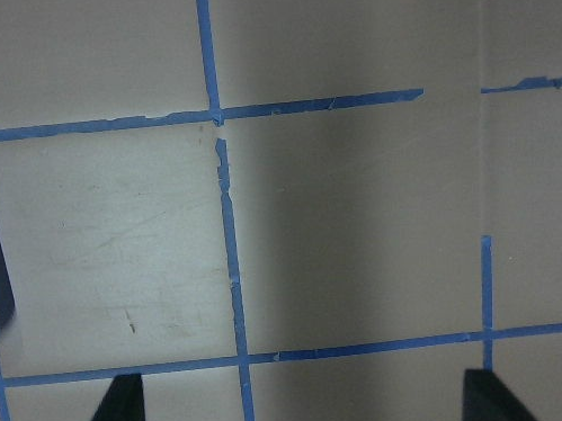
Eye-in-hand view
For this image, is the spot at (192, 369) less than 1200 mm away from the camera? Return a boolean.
True
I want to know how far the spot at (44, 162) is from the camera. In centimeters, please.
Roughly 46.1 cm.
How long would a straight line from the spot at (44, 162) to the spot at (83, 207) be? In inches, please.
Approximately 2.1 in.
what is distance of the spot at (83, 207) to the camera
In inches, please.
I'd estimate 18.6 in.
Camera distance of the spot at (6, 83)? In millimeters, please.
I'd say 444 mm.
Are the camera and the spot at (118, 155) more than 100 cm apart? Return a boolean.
False
